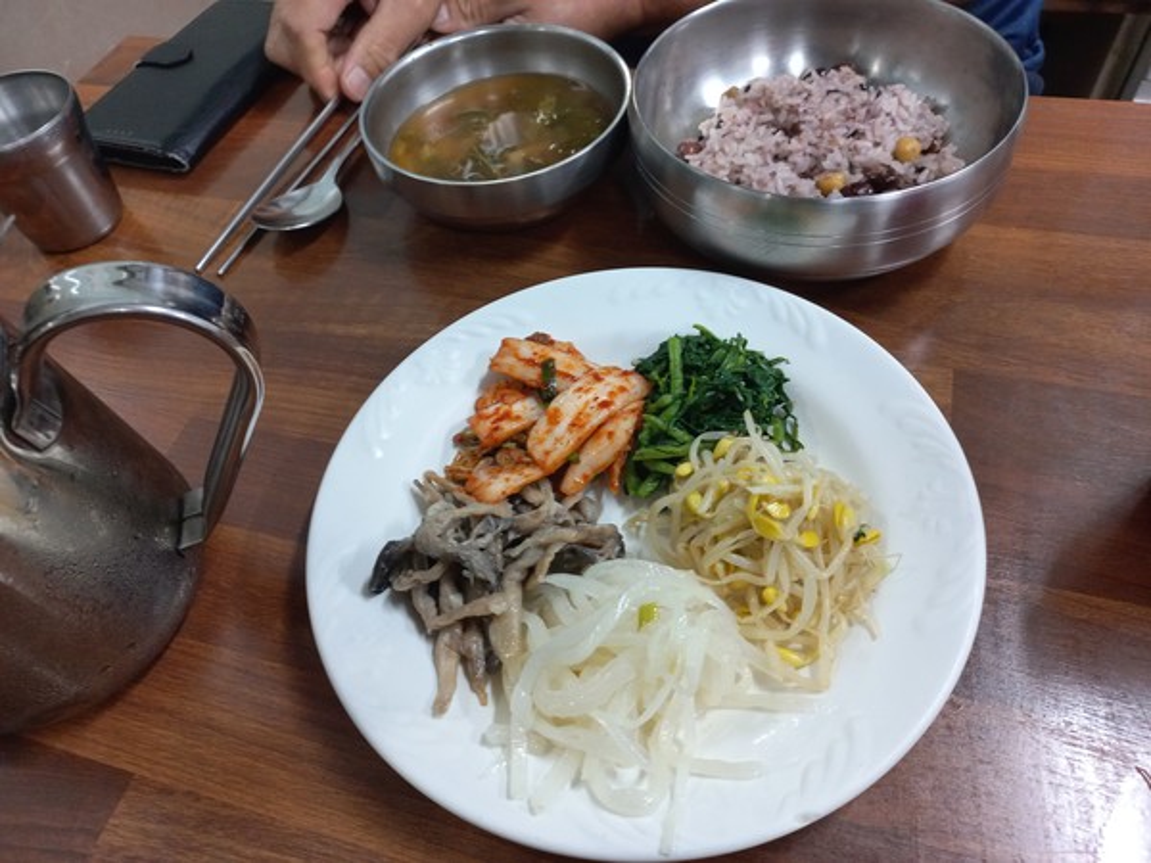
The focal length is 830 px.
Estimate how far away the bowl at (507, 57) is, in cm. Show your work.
Opposite edges: (360, 120), (624, 120)
Actual size ≈ 14.3 cm
Size in pixels = 624 - 360 = 264 px
Distance = focal length × actual size / size in pixels = 830 × 14.3 / 264 = 45.0 cm
